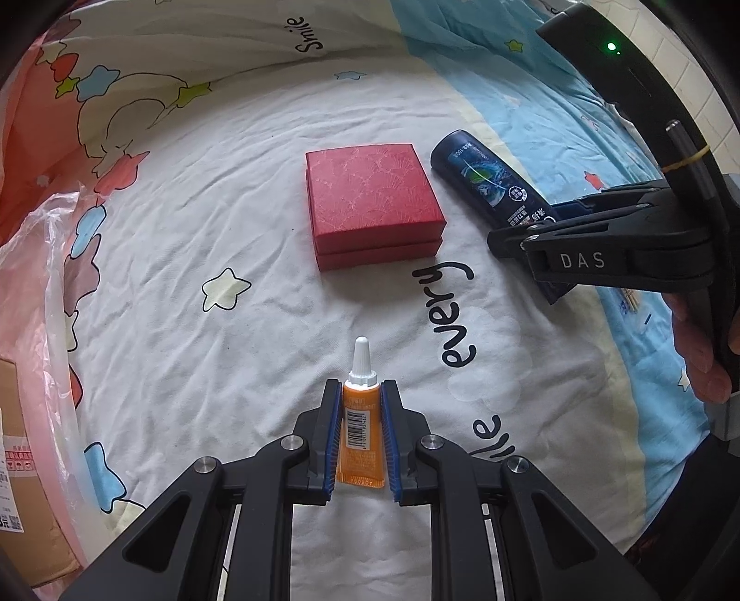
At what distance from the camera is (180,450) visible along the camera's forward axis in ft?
0.417

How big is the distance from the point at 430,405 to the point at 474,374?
3.0 centimetres

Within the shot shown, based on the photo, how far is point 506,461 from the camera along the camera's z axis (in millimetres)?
66

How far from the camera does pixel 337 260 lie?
15.2cm

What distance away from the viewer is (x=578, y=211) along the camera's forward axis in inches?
5.06

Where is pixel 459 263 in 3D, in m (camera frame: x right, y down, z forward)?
(0.061, -0.032, 0.164)

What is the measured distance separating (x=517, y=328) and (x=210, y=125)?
32.4 centimetres

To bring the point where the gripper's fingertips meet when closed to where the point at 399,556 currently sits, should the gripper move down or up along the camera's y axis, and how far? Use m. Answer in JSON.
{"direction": "down", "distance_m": 0.099}

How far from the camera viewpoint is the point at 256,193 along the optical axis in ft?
0.591

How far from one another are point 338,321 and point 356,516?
107 millimetres

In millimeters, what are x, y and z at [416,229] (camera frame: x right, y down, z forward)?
(29, -45, 139)

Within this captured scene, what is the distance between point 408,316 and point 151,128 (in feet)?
1.234

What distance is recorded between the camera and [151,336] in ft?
0.483

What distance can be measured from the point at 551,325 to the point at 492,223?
0.256 feet

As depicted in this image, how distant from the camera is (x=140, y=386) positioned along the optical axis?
137 mm

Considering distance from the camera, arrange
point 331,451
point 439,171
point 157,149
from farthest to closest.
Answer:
1. point 157,149
2. point 439,171
3. point 331,451

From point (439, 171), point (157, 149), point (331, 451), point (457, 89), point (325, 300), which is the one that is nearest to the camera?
point (331, 451)

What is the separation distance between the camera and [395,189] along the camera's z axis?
0.141 meters

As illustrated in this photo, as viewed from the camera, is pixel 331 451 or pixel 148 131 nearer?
pixel 331 451

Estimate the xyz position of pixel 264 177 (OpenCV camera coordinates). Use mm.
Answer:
(-70, -103, 185)

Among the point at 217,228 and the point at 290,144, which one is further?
the point at 290,144

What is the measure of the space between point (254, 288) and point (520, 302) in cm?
16.1

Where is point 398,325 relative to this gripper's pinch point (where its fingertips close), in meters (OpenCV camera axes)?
(0.022, -0.030, 0.021)

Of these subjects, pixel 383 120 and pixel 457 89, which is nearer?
pixel 383 120

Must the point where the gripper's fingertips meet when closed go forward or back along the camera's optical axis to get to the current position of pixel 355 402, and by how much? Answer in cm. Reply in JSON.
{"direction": "back", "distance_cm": 1.9}

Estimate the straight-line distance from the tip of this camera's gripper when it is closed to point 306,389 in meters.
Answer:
0.028

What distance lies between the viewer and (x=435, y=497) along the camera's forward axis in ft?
0.209
